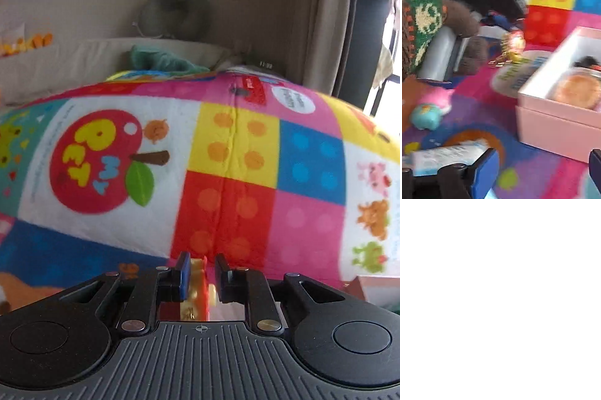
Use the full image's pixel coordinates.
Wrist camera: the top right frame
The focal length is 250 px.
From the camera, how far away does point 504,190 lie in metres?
0.228

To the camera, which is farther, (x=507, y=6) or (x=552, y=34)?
(x=552, y=34)

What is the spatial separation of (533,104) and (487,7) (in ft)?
0.401

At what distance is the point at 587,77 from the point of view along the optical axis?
0.294 metres

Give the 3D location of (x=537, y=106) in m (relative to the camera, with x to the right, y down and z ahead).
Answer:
(0.034, 0.006, 0.232)

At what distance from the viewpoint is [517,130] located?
0.293m

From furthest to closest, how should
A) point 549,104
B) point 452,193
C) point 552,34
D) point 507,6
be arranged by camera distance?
1. point 552,34
2. point 507,6
3. point 549,104
4. point 452,193

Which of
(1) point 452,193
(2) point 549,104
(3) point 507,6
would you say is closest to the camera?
(1) point 452,193

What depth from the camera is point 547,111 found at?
228mm

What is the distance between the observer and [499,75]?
394mm

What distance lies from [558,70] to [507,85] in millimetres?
93

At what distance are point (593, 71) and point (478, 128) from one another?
0.159m

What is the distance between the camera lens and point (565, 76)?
303 mm

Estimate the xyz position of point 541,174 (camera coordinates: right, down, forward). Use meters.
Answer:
(0.038, 0.074, 0.238)

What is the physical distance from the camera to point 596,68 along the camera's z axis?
1.105ft

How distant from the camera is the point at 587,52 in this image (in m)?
0.366

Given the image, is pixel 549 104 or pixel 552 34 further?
pixel 552 34

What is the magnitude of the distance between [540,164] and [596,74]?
0.135 meters

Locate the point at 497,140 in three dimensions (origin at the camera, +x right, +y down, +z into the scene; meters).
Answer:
(-0.005, 0.046, 0.284)

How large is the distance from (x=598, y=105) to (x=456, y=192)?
8.47 inches

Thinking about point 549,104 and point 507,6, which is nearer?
point 549,104

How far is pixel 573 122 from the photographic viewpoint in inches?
8.56

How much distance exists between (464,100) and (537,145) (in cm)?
13.5
